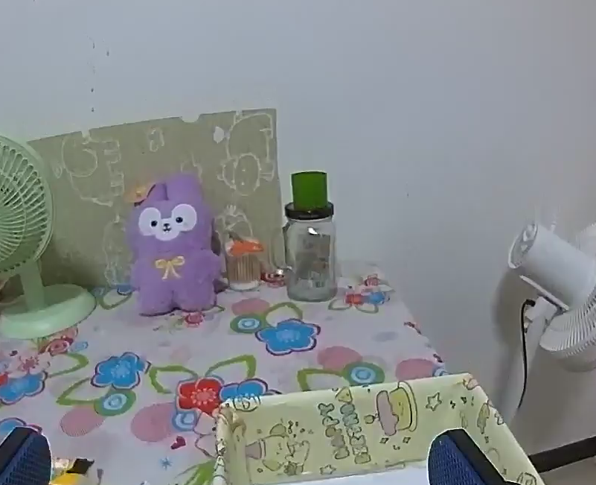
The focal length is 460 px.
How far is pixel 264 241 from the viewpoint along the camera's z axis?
2.648 ft

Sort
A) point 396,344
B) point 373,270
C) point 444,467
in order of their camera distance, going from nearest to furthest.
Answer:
point 444,467, point 396,344, point 373,270

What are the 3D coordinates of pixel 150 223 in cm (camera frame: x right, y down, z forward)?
(-22.5, -3.3, 68.3)

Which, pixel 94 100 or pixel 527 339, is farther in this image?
pixel 527 339

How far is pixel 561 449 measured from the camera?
1138 mm

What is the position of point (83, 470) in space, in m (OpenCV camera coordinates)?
(-0.180, 0.192, 0.325)

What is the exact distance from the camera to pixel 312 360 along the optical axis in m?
0.537

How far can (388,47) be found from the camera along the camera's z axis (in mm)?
731

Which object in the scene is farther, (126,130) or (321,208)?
(126,130)

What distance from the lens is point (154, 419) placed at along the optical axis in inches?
17.02

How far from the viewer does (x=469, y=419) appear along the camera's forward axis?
12.27 inches

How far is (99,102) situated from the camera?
2.275ft

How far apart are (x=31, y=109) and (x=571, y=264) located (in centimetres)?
95.7

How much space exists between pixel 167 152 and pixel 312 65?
0.283 meters

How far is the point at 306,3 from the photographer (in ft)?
2.271

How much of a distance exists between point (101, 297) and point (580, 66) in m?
1.040

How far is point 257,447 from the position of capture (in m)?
0.320

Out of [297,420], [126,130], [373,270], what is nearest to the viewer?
[297,420]

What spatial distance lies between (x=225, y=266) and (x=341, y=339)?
247 mm

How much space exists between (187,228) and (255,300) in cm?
15.1

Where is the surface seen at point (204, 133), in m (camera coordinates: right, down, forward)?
(-0.151, -0.183, 0.739)

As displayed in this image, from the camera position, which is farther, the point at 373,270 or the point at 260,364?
the point at 373,270

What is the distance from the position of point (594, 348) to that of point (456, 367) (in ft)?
1.177
